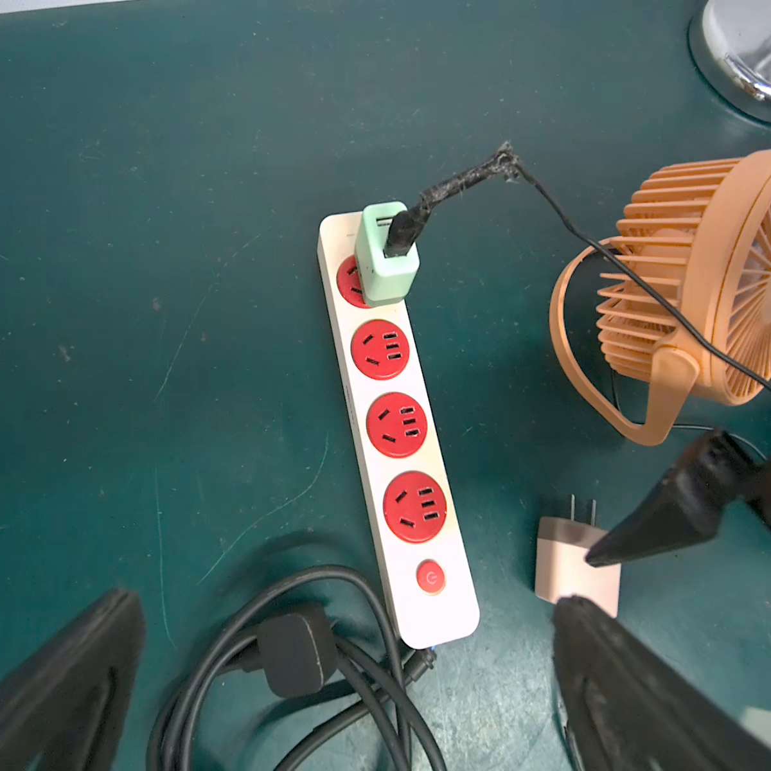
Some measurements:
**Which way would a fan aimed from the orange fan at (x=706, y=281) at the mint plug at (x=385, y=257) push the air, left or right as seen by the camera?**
Left

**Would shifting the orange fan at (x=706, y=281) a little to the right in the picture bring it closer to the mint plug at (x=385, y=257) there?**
No

